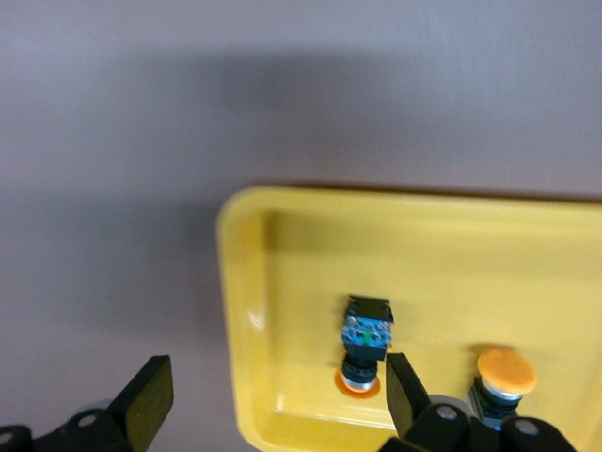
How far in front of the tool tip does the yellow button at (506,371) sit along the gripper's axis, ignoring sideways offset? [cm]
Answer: Approx. 10.1 cm.
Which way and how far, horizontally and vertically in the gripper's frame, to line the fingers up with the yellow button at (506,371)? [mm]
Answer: Right: 165 mm, down: 61 mm.
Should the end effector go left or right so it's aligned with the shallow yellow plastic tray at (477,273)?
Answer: Right.
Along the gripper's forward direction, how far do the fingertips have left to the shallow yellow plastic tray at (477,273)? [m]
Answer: Approx. 0.110 m.
